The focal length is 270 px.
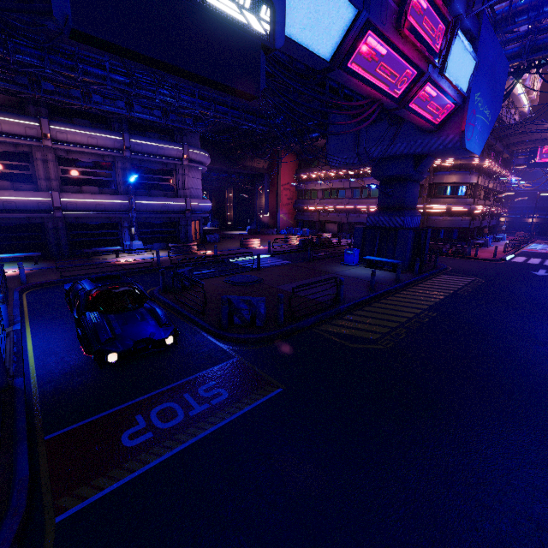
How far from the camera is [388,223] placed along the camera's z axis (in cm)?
1914

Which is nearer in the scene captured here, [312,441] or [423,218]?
[312,441]

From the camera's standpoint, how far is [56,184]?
19.6m

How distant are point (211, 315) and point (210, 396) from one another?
428cm

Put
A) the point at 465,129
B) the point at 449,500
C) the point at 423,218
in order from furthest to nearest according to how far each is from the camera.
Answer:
the point at 423,218
the point at 465,129
the point at 449,500

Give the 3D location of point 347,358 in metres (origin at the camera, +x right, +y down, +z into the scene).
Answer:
(2.06, 2.37, 7.70)

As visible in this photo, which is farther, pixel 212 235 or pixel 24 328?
pixel 212 235

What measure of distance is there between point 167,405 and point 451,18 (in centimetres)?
1605

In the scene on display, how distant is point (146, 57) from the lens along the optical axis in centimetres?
330

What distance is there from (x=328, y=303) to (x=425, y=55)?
33.0ft

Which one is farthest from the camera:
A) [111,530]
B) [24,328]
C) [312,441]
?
[24,328]

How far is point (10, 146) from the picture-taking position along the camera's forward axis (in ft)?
59.0

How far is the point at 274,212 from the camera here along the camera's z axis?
4338 centimetres

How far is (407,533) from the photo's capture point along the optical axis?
11.6 ft

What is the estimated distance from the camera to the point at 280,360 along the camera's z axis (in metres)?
7.50

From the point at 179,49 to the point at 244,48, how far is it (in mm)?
1084

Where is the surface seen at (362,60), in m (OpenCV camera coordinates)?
(2.99, -7.22, 9.26)

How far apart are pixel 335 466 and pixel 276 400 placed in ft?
5.94

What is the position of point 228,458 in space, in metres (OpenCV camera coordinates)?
(-0.76, 3.06, 4.54)

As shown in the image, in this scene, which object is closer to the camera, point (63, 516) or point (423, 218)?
point (63, 516)

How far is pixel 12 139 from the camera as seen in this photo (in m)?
17.4

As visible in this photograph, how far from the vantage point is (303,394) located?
6160 millimetres

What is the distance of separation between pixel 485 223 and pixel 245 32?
42844mm
